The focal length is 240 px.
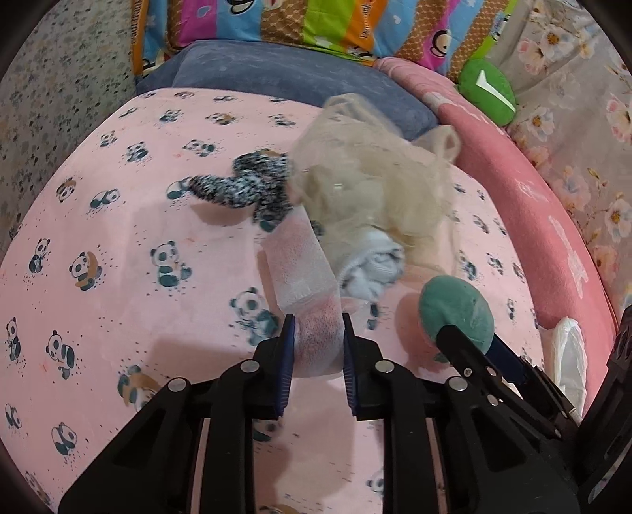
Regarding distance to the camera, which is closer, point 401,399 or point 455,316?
point 401,399

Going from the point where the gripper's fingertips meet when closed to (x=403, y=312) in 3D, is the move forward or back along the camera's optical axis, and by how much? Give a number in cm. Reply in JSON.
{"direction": "forward", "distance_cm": 5.0}

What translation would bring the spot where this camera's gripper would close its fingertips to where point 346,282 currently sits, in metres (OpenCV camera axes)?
(0.018, -0.019, 0.014)

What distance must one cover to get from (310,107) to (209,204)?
244 millimetres

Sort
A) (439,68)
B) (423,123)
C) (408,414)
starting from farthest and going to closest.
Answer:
(439,68) → (423,123) → (408,414)

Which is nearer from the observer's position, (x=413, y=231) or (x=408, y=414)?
(x=408, y=414)

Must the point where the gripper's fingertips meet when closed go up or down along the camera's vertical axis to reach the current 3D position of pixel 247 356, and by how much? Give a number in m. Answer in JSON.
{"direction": "down", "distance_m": 0.025}

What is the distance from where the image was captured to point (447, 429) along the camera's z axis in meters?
0.053

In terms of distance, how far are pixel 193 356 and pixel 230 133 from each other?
0.230 metres

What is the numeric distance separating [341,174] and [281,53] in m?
0.666

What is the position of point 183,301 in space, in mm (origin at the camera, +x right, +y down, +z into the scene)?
(-85, 29, 137)

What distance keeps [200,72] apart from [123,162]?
11.92 inches

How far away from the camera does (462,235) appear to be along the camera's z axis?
0.262 m

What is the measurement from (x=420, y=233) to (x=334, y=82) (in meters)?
0.480

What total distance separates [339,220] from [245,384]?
102mm

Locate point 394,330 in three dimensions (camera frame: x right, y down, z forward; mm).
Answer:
(59, 55, 170)

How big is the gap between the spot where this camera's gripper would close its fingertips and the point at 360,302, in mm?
35

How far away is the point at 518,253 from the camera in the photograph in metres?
0.409

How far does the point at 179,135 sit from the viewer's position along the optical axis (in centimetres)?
21.6

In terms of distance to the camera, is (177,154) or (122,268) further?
(177,154)

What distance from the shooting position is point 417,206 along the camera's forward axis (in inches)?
6.09

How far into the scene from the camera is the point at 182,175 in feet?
0.613

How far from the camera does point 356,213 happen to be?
0.141m

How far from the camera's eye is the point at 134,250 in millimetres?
141

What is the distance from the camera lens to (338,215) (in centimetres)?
13.9

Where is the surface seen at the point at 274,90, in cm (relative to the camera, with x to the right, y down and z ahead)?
(-8.1, -31.8, 38.3)

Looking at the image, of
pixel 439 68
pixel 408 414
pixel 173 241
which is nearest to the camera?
pixel 408 414
